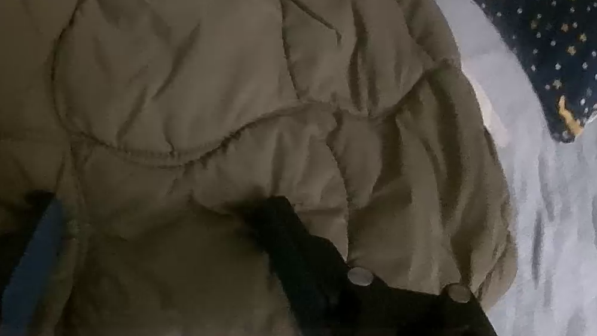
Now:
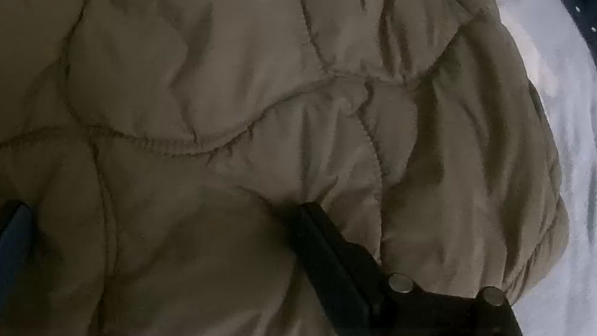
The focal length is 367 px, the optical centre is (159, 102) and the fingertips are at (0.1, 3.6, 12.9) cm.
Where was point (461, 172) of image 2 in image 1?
[423, 200]
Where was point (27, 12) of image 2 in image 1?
[18, 5]
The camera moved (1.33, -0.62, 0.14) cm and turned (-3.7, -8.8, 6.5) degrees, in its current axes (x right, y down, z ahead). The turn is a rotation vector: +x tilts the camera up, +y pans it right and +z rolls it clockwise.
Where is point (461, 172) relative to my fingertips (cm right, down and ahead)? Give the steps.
In image 1: (423, 200)
Lens distortion: too large to triangulate
Depth ~ 9.9 cm
Right of the camera ~ 11.1 cm
Down from the camera ~ 2.5 cm
Offset = (right, down, depth) - fingertips = (11.1, 2.5, 9.9) - (0.1, 3.6, 12.9) = (11.0, -1.1, -3.0) cm
Between the fingers? no
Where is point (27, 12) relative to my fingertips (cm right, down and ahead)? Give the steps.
In image 1: (18, 5)
Lens distortion: too large to triangulate
Depth ~ 13.8 cm
Right of the camera ~ -5.3 cm
Down from the camera ~ -3.6 cm
Offset = (right, down, depth) - fingertips = (-5.3, -3.6, 13.8) - (0.1, 3.6, 12.9) = (-5.4, -7.2, 0.9) cm
Between the fingers? no
